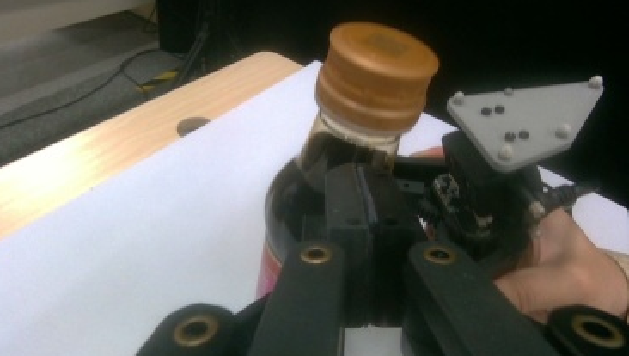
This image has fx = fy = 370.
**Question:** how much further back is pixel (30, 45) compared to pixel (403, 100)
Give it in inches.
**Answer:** 58.9 inches

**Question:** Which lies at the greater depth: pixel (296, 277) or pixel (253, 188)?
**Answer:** Pixel (253, 188)

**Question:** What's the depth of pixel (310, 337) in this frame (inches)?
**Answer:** 2.1 inches

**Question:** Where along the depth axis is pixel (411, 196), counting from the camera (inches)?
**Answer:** 8.9 inches

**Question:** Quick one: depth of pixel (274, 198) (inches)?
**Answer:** 6.8 inches

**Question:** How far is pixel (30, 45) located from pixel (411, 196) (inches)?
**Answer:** 78.4 inches

